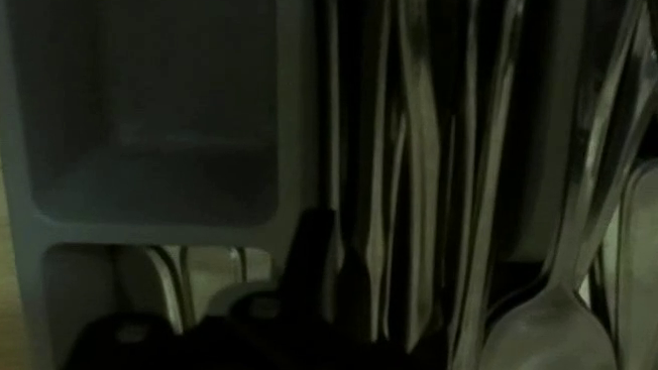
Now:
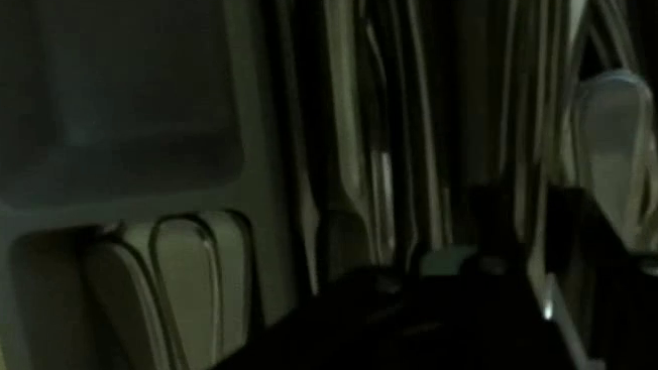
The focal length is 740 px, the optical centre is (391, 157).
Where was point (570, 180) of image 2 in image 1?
[610, 259]
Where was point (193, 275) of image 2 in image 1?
[217, 284]
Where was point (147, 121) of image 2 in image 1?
[194, 127]
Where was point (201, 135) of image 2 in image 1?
[243, 150]
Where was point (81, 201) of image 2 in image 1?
[115, 213]
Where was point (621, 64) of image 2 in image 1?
out of view
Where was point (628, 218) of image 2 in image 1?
out of view
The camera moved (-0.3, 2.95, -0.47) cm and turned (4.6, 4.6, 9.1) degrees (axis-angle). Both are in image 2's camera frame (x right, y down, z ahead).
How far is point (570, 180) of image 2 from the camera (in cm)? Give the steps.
In image 1: (610, 259)
Lens distortion: small
Corrected for the turn = (610, 259) rotated by (-4.6, -4.6, -9.1) degrees = (567, 286)
Disparity in y = 286 - 180 = 106 px
Pixels from centre = 286 - 157 = 129 px
Depth = (focal length * move down - pixels from centre * move ahead) / disparity = (740 * 2.95 - 129 * (-0.47)) / 106 = (2183 - (-60.63)) / 106 = 2243.63 / 106 = 21.2 cm
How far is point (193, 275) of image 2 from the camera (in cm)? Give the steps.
In image 1: (217, 284)
Lens distortion: small
Corrected for the turn = (217, 284) rotated by (-4.6, -4.6, -9.1) degrees = (177, 381)
Disparity in y = 381 - 275 = 106 px
Pixels from centre = 381 - 157 = 224 px
Depth = (focal length * move down - pixels from centre * move ahead) / disparity = (740 * 2.95 - 224 * (-0.47)) / 106 = (2183 - (-105.28)) / 106 = 2288.28 / 106 = 21.6 cm
